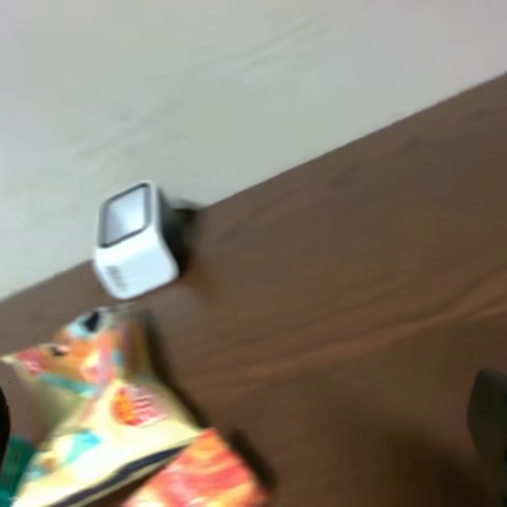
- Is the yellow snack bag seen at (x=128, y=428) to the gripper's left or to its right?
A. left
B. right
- A. left
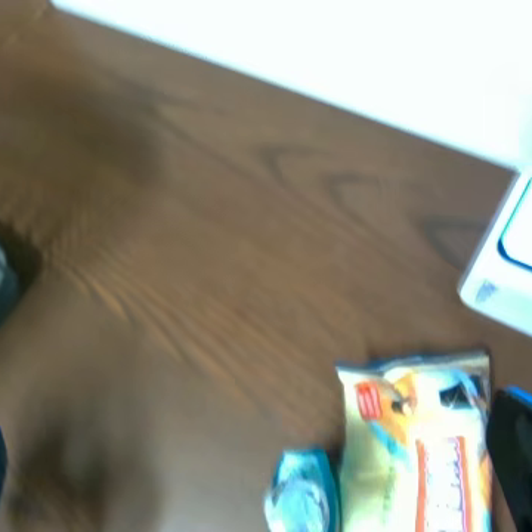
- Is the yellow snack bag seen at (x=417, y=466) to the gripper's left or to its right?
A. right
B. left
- A. right
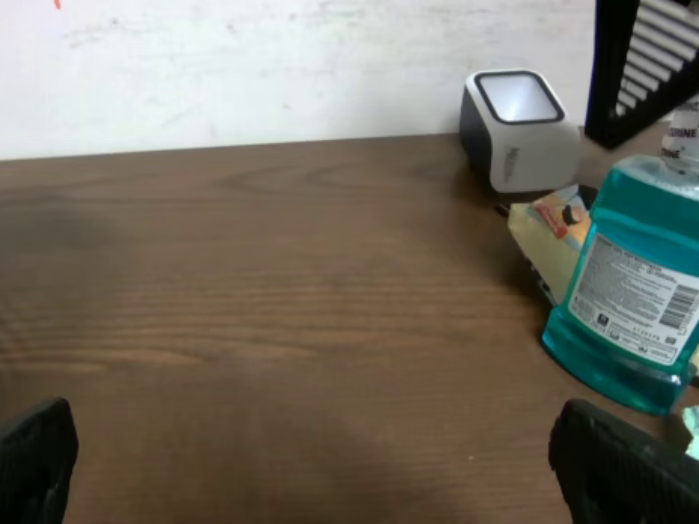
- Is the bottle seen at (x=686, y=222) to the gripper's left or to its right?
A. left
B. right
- B. right
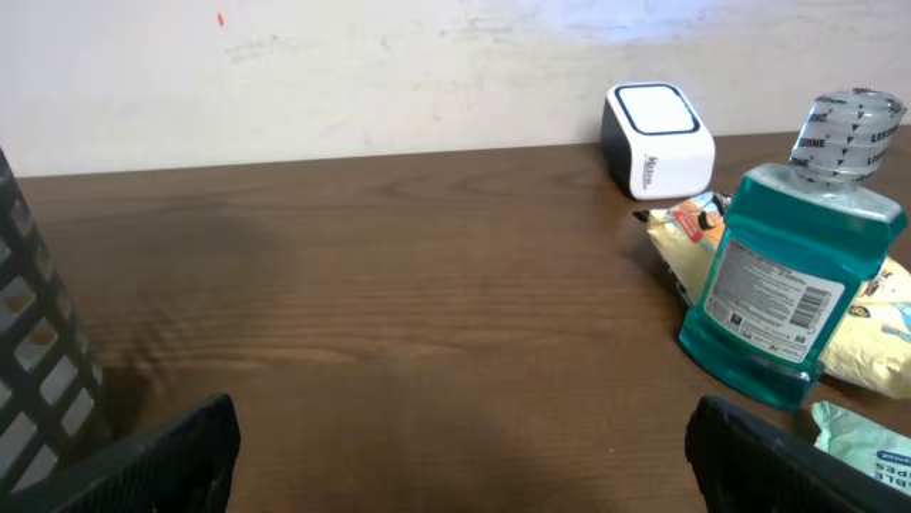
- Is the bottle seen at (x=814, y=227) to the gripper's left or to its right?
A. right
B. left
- A. right
